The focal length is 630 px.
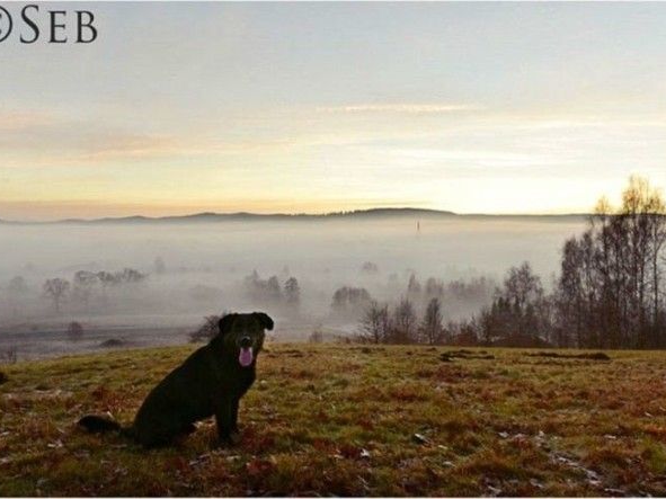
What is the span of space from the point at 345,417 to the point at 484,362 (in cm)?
1552

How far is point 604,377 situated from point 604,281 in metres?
51.8

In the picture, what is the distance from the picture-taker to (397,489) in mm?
8689

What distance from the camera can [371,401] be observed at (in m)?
14.4

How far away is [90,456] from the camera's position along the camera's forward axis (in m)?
9.66

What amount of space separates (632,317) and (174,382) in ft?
223

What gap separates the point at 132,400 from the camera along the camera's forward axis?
50.3 feet

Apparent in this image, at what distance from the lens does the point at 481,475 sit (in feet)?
30.2

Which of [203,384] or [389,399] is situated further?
[389,399]

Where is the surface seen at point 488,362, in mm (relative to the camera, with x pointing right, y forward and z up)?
(6597, 26625, -4782)

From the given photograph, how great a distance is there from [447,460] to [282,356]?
1803cm

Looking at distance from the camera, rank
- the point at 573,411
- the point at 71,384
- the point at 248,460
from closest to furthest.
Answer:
the point at 248,460 < the point at 573,411 < the point at 71,384

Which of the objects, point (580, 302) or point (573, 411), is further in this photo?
point (580, 302)

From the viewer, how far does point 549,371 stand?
23054mm

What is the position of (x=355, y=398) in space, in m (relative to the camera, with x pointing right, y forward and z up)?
(0.54, 14.95, -3.53)

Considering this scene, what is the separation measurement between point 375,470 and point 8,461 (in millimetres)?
5607

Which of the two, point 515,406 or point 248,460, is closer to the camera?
point 248,460

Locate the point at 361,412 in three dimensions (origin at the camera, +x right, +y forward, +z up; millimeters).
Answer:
(582, 12976, -3367)

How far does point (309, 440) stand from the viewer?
35.1 ft

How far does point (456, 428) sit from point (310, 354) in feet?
56.3

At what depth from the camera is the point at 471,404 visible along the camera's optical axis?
48.1ft

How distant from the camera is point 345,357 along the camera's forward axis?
1076 inches

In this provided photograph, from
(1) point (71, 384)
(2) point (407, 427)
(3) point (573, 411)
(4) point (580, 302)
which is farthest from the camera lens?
(4) point (580, 302)
